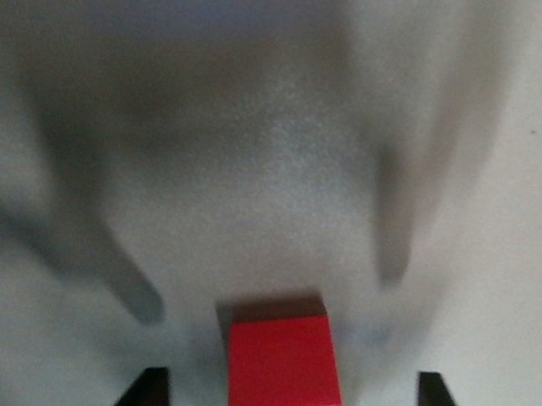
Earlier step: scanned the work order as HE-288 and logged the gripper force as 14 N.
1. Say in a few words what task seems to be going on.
Picking up or placing a red block
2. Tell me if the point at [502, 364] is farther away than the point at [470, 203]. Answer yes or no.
Yes
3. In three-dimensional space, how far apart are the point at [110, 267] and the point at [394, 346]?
Approximately 4.2 inches
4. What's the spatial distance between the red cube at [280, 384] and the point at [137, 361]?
Approximately 2.3 inches
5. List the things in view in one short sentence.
A red block and two dark gripper fingertips are in view over a plain pale surface with shadows on it.
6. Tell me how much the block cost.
I can't tell what the block cost from a photo.
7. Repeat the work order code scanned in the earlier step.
HE-288
